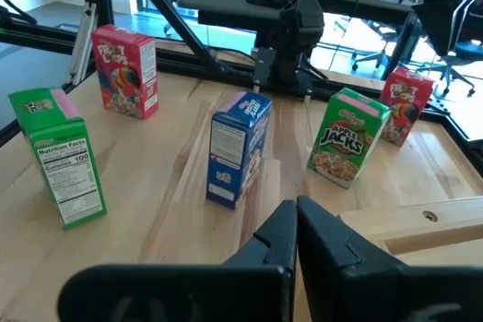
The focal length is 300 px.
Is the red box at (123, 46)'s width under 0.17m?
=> Yep.
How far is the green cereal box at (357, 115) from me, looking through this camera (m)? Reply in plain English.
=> As far as I can tell, the green cereal box at (357, 115) is 0.375m from the camera.
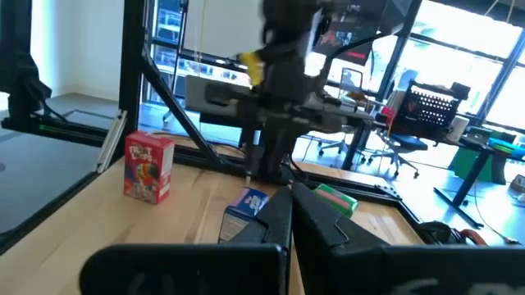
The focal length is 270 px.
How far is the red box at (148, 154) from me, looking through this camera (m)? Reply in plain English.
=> As far as I can tell, the red box at (148, 154) is 0.468m from the camera.
